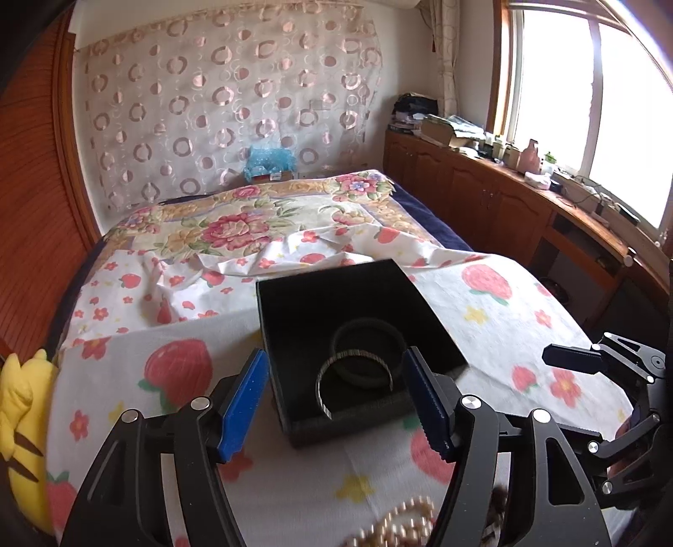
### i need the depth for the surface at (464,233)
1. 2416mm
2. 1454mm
2

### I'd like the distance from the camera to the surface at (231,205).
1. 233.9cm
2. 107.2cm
2

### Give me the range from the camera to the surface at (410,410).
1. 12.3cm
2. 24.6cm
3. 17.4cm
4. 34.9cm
3

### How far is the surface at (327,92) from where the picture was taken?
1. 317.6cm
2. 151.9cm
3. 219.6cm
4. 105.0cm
2

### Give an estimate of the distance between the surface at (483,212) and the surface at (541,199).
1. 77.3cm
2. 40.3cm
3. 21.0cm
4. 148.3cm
2

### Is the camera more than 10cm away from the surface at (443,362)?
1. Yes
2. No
1

